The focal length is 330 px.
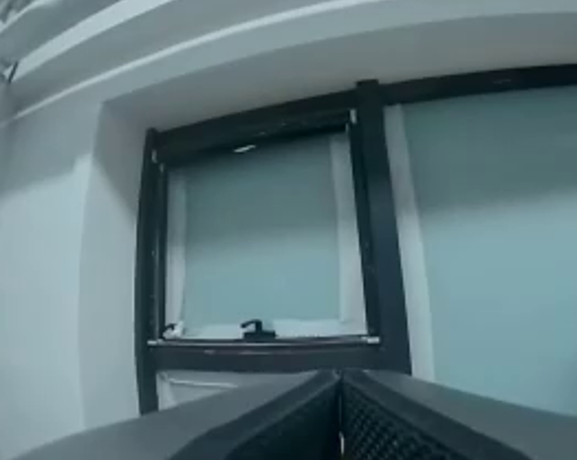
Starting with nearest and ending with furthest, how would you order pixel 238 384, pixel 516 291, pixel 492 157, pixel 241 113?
1. pixel 516 291
2. pixel 492 157
3. pixel 238 384
4. pixel 241 113

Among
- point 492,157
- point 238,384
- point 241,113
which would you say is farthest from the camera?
point 241,113

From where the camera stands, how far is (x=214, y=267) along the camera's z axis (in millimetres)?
1268

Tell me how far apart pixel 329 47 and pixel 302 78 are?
174 millimetres

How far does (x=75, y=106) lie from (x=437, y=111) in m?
1.410

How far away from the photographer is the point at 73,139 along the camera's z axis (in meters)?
1.162

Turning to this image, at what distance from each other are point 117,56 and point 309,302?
1193 millimetres

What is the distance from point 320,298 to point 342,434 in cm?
102.7

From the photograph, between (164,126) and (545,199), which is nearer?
(545,199)

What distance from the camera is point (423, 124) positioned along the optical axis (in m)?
1.098

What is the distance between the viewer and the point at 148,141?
4.456 feet

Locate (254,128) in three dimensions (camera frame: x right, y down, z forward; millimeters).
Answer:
(-133, -379, 1220)

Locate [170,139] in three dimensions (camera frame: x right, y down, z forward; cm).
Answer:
(-50.2, -37.5, 136.1)

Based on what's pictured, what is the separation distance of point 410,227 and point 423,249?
0.086 metres

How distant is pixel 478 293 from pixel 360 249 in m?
0.414

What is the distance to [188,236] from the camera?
1.331 meters

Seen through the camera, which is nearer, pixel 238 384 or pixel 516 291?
pixel 516 291

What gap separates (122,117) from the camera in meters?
1.242

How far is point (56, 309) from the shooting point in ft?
3.366

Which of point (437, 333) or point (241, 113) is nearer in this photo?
point (437, 333)

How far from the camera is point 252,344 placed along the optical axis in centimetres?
109.3

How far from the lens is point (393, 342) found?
901 mm

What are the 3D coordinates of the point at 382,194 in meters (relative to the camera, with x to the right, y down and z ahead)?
(0.288, -0.110, 0.992)
